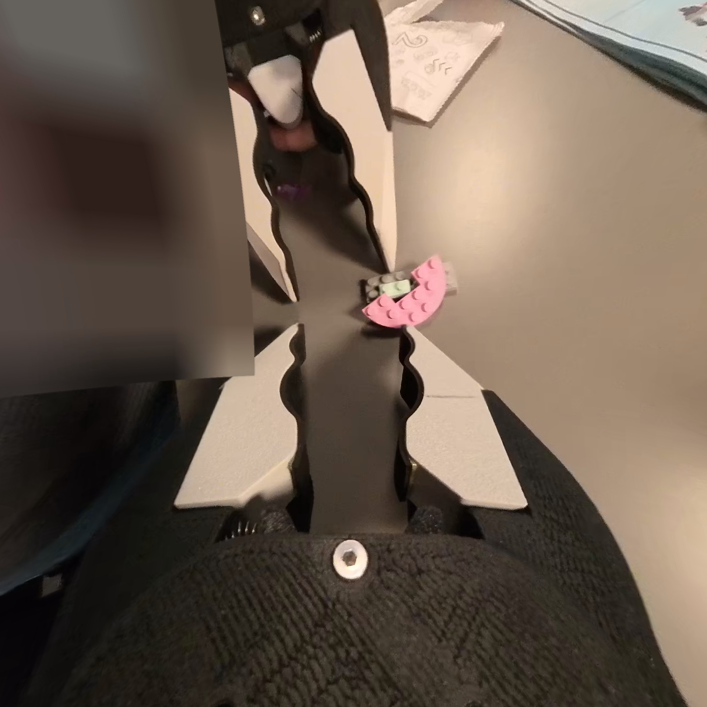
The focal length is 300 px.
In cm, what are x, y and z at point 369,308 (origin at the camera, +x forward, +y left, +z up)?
(15.5, -0.8, 2.3)

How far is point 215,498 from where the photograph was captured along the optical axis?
6.3 centimetres

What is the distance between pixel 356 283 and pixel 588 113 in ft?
0.549

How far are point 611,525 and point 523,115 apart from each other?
0.737ft

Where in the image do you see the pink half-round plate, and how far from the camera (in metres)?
(413,302), 0.153 metres

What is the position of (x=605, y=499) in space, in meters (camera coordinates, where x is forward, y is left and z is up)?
(0.115, -0.098, -0.057)

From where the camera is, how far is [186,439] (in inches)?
3.02

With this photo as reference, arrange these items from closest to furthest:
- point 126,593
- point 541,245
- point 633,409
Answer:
1. point 126,593
2. point 633,409
3. point 541,245

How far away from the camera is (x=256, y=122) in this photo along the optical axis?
0.135 metres

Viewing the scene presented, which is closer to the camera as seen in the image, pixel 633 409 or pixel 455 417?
pixel 455 417

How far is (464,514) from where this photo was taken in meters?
0.063

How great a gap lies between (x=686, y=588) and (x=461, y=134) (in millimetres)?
243

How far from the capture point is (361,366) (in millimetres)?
157

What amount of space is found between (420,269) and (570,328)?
0.246ft

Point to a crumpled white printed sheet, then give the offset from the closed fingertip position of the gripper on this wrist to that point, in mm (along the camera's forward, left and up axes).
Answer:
[440, 61], offset (54, -61, 191)

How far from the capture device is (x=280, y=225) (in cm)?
20.4

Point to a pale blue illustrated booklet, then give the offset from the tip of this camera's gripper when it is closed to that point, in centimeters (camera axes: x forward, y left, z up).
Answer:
(650,42), offset (1.6, -17.0, 16.5)

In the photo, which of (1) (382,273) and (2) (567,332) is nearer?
(2) (567,332)

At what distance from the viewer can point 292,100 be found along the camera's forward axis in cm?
15.4

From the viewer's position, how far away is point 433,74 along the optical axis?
206 mm
